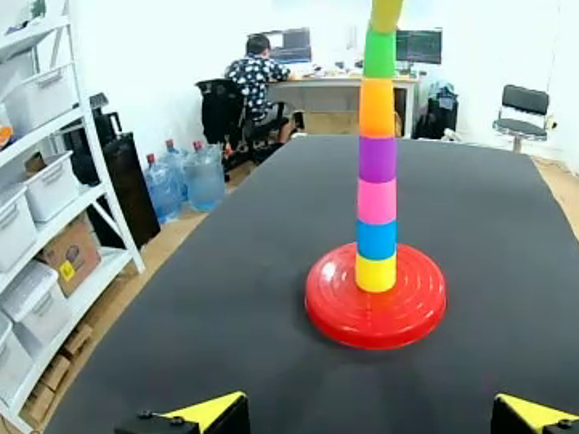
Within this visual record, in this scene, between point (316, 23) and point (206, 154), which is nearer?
point (206, 154)

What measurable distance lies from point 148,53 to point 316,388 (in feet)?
7.830

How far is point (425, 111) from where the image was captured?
2.492 metres

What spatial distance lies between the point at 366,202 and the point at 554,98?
2976 mm

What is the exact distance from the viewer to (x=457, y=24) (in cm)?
229.8

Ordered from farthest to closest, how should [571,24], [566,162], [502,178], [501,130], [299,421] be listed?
1. [566,162]
2. [571,24]
3. [501,130]
4. [502,178]
5. [299,421]

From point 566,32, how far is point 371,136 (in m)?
3.083

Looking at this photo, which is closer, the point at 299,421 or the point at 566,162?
the point at 299,421

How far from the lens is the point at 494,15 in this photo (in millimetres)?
2112

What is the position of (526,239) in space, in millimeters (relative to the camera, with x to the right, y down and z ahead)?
(386, 24, 458)

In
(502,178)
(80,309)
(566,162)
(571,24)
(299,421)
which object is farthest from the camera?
(566,162)

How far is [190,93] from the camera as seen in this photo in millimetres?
2460

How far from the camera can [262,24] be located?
301.5cm

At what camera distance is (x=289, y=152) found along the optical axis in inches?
36.27

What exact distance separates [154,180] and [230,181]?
0.565 meters

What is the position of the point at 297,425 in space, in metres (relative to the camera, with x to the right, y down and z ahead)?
(-0.001, 0.187, 0.267)

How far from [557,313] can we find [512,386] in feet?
0.472

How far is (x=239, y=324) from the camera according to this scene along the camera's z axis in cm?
39.3

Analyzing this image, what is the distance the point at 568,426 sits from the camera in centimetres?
5.0

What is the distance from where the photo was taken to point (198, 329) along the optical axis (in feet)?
1.301

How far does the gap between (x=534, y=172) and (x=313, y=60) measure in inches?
104.06

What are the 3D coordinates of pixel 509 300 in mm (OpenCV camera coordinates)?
(276, 100, 353)
